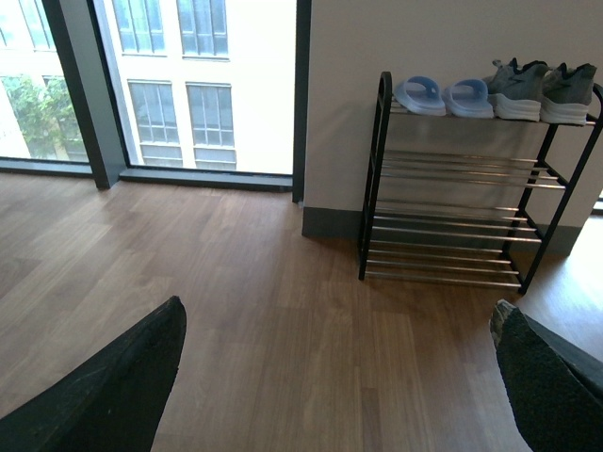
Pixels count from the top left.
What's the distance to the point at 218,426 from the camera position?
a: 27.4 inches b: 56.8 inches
a: 27.4 inches
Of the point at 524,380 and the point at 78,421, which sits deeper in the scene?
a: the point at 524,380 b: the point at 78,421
a: the point at 524,380
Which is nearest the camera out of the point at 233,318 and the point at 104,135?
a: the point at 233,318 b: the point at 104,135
a: the point at 233,318
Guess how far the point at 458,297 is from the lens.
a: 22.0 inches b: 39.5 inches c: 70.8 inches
b: 39.5 inches
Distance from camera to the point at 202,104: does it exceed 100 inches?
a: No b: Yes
a: No
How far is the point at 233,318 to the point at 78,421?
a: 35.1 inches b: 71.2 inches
a: 35.1 inches
